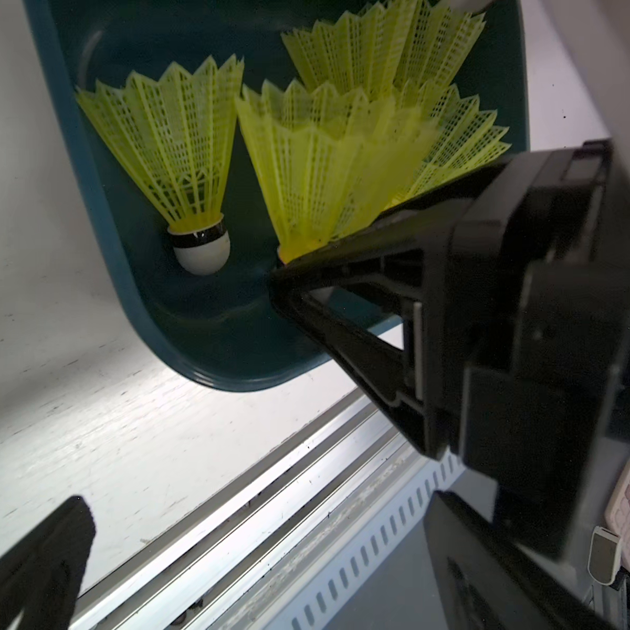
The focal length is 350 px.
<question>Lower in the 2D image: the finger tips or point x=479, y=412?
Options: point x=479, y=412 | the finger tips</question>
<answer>the finger tips</answer>
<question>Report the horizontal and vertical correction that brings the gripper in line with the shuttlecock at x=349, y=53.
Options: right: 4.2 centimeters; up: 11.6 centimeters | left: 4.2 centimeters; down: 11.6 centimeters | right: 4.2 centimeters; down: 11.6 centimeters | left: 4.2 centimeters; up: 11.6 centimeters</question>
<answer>right: 4.2 centimeters; up: 11.6 centimeters</answer>
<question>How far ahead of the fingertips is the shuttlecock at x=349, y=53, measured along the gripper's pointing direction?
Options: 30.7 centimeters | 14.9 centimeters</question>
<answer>14.9 centimeters</answer>
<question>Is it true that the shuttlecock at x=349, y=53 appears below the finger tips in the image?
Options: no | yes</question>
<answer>no</answer>
